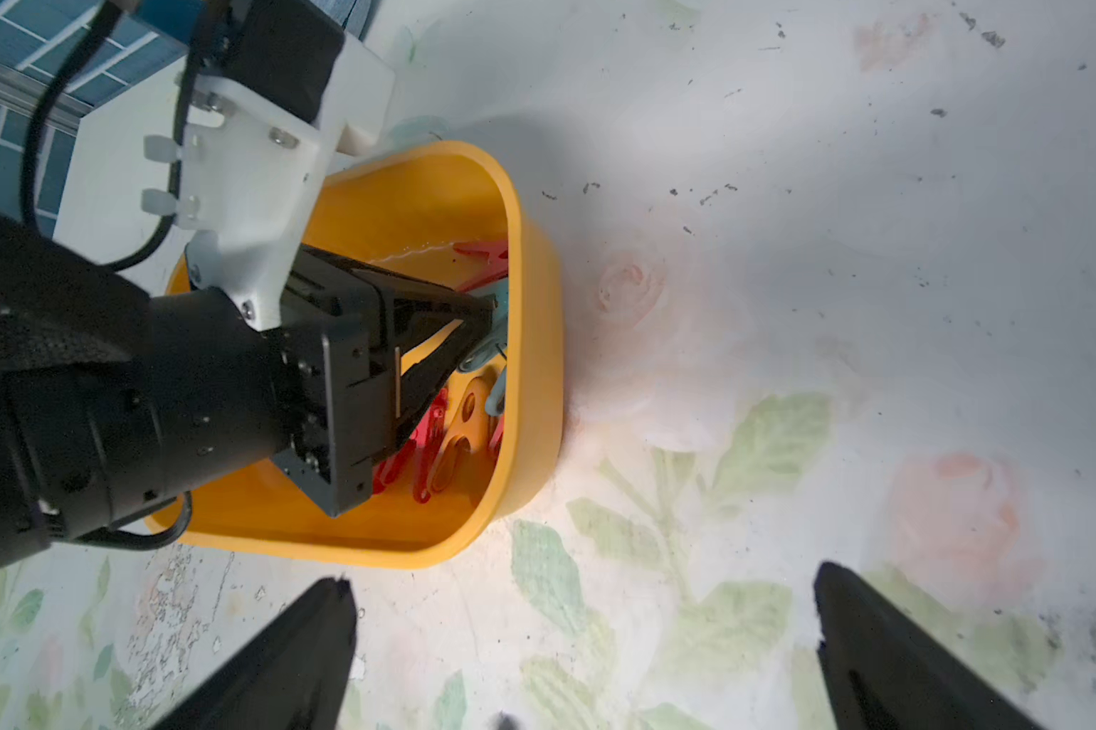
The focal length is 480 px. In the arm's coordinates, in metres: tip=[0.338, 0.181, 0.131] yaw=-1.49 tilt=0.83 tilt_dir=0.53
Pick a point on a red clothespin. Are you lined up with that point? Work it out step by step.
Red clothespin: pixel (490, 251)
Going straight down, the gripper lands at: (698, 523)
Error right in the image ≈ -0.099 m
Error up in the image ≈ 0.123 m
Image right, in the arm's axes = (cos(yaw), sin(yaw)) = (cos(-1.49), sin(-1.49)) = (0.081, -0.997)
Image up, in the arm's axes = (-sin(yaw), cos(yaw)) = (0.997, 0.081)
Move = error right × image right + error up × image up = -0.099 × (0.081, -0.997) + 0.123 × (0.997, 0.081) = (0.115, 0.109) m
Goal = tip + move = (0.338, 0.181) + (0.115, 0.109) = (0.453, 0.290) m
Distance to move = √(0.115² + 0.109²) = 0.158 m
Lined up (within 0.02 m)? 0.158 ≥ 0.02, so no
